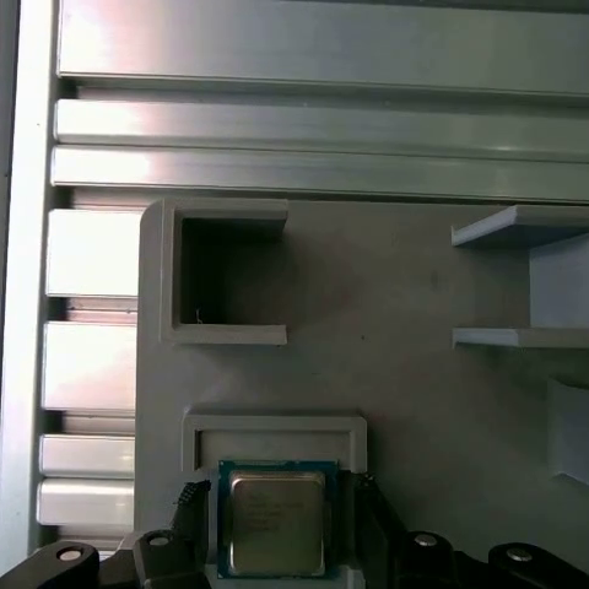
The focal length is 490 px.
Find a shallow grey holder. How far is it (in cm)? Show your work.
Location: (581, 248)
Opposite edges: (544, 206), (544, 346)
Size in pixels = 346 - 206 = 140 px
Physical size ≈ 3.8 cm
Depth = focal length · physical size / size in pixels = 490 · 3.8 / 140 = 13.3 cm
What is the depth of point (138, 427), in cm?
16.2
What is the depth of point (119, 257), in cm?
17.2
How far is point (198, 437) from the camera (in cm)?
15.3
